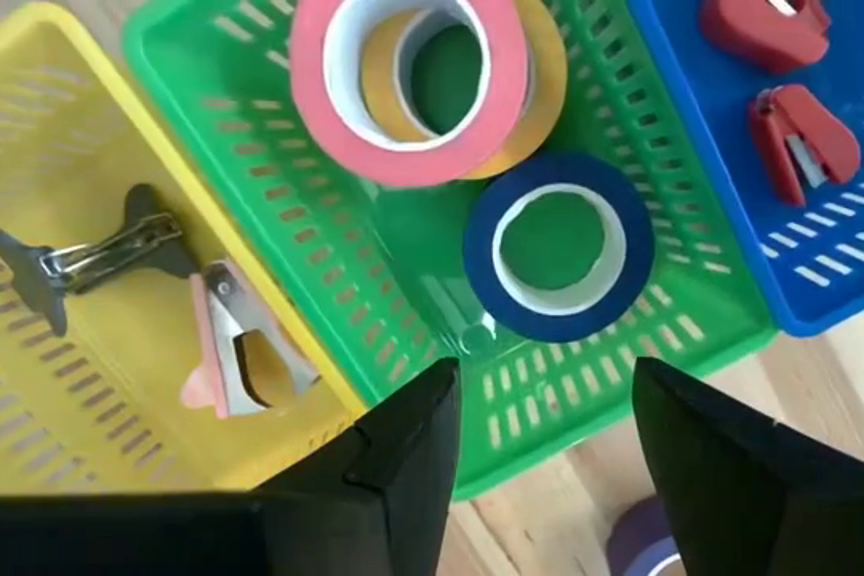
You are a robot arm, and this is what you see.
> If the pink tape seen at (x=412, y=64) were pushed toward the right edge of the photo, would it get horizontally farther from the blue tape seen at (x=548, y=248)?
(1) yes
(2) no
(2) no
> A curtain drawn across the picture starting from the right side would cover which first, the pink tape seen at (x=412, y=64) or the blue tape seen at (x=548, y=248)?
(1) the blue tape
(2) the pink tape
(1) the blue tape
